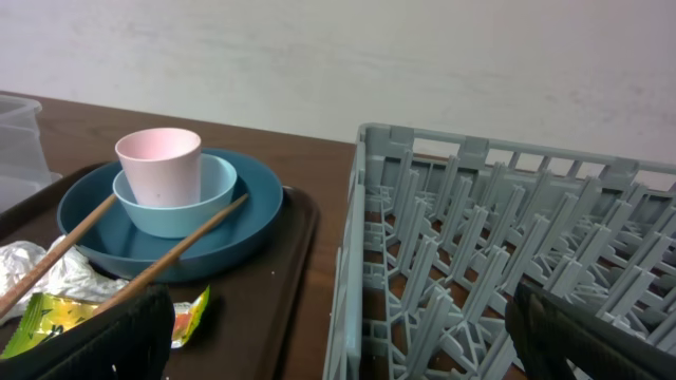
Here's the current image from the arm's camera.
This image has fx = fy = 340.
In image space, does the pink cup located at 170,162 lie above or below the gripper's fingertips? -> above
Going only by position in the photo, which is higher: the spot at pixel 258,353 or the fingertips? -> the fingertips
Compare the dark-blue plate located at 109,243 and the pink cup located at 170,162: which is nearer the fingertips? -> pink cup
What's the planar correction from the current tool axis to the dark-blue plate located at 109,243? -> 8.5 inches to the left, 4.3 inches down
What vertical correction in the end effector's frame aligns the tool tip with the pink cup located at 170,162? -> 1.3 inches down
